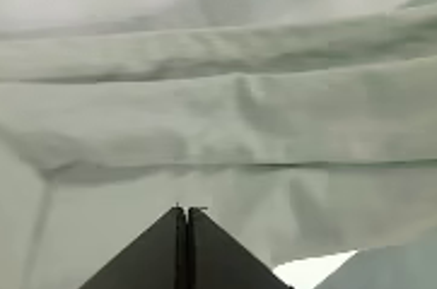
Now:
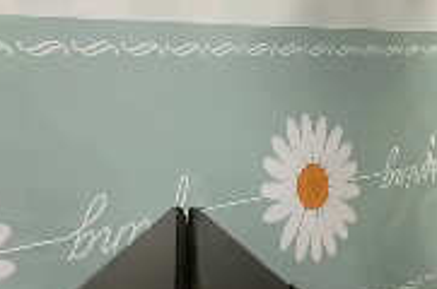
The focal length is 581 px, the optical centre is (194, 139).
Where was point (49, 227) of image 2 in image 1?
out of view
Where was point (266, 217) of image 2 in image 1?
out of view
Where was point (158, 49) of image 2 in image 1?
out of view
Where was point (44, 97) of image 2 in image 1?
out of view
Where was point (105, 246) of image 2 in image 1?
out of view
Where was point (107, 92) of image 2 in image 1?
out of view
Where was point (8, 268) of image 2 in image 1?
out of view
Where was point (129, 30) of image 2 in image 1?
out of view
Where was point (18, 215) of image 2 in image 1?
out of view
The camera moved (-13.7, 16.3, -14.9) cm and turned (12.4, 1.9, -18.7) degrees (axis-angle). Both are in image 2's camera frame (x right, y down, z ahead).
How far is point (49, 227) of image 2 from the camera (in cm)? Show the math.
In image 1: out of view, so can't triangulate
Depth by eye ≈ 33.8 cm
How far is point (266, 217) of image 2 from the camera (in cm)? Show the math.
In image 1: out of view, so can't triangulate
Depth by eye ≈ 44.2 cm
